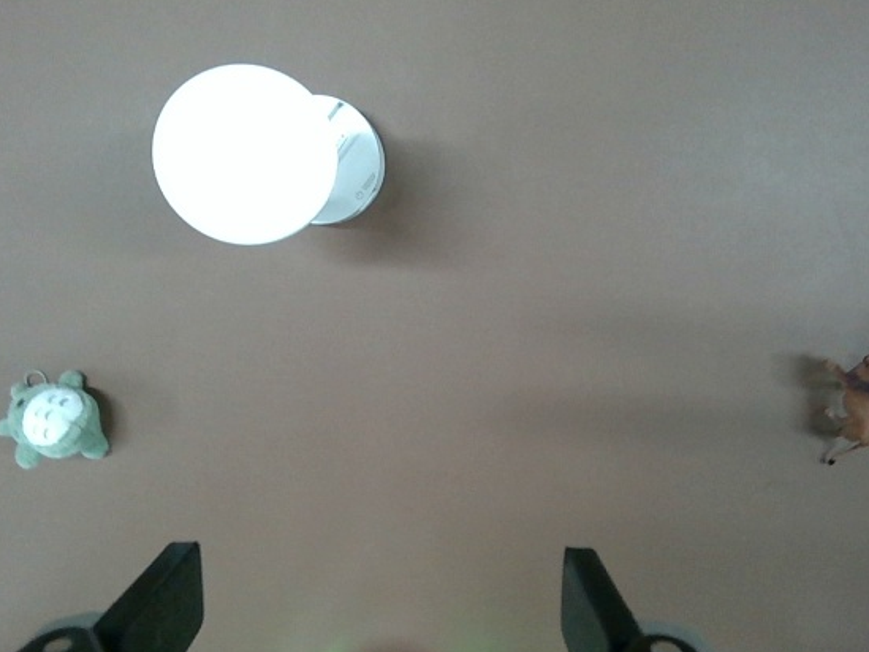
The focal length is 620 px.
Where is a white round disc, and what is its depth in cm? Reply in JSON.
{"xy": [246, 157], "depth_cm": 39.2}
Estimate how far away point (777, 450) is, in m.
0.637
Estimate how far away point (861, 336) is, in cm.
60.8
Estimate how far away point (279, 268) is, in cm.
63.2
